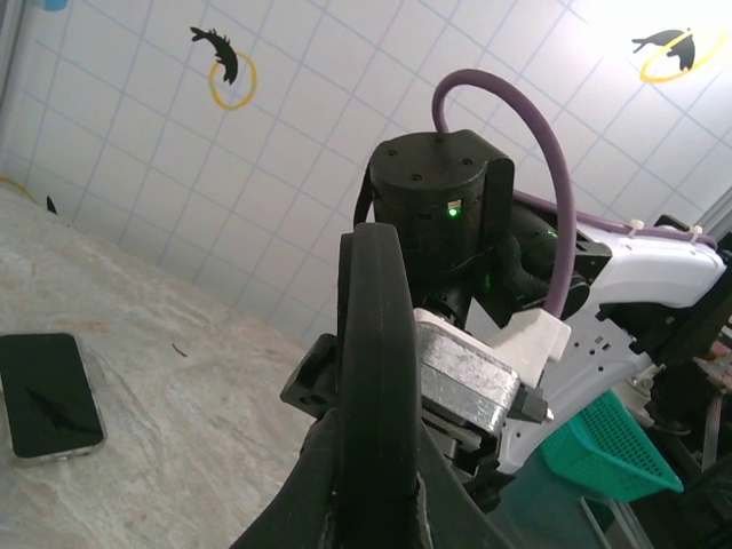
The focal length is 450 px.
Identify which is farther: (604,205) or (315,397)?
(604,205)

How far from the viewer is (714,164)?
69.7 centimetres

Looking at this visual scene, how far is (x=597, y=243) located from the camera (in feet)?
1.017

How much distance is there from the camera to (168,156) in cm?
69.1

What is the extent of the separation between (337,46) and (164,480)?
579mm

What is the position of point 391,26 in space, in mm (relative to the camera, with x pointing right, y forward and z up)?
(37, 617, 346)

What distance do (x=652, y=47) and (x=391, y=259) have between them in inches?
29.45

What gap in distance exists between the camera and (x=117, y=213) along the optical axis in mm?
730

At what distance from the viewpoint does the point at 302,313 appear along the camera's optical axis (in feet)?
2.638

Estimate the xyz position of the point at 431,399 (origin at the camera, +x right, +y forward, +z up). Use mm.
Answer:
(22, 148, -41)

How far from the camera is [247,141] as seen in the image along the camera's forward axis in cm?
68.2

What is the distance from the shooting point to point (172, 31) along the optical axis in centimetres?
61.9

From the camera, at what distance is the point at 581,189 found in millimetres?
711

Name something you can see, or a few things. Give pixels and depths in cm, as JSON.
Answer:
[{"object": "phone", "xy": [52, 395], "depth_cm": 42.5}]

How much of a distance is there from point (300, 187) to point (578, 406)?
494mm

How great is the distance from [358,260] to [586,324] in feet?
1.458

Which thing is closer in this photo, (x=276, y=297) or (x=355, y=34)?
(x=355, y=34)

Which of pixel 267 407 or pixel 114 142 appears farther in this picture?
pixel 114 142
